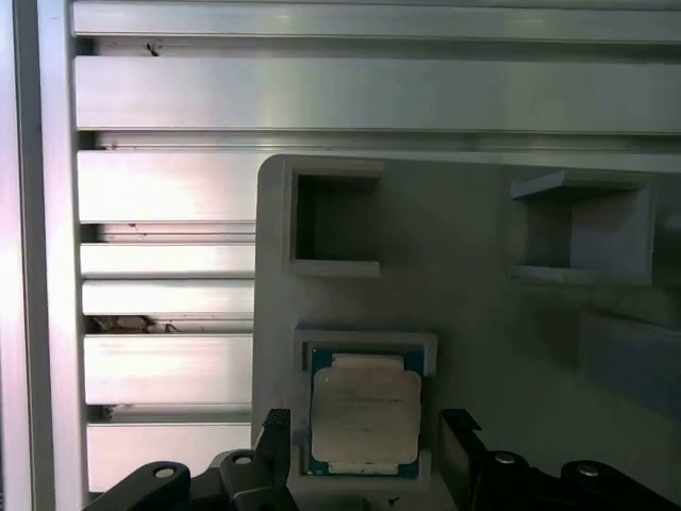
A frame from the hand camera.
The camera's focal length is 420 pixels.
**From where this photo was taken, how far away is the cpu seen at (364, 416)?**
6.5 inches

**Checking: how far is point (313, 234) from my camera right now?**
6.8 inches

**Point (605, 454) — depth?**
7.3 inches

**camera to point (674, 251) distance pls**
7.0 inches

